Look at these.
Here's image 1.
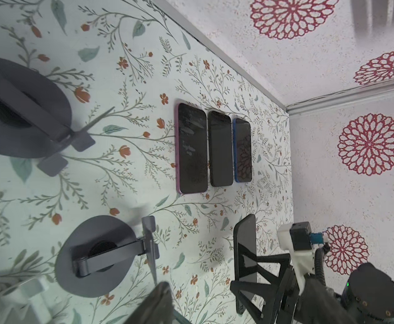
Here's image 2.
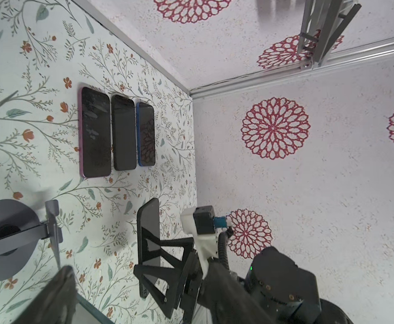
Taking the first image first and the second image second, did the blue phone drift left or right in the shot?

left

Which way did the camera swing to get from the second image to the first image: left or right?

left

